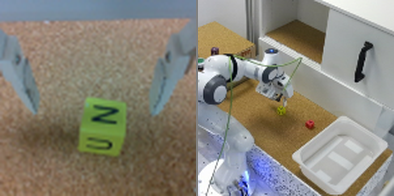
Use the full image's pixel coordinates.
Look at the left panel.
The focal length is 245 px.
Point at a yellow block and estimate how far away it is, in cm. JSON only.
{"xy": [101, 127], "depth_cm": 18.7}
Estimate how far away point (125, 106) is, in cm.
20.1
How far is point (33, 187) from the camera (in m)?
0.187
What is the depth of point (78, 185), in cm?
19.1
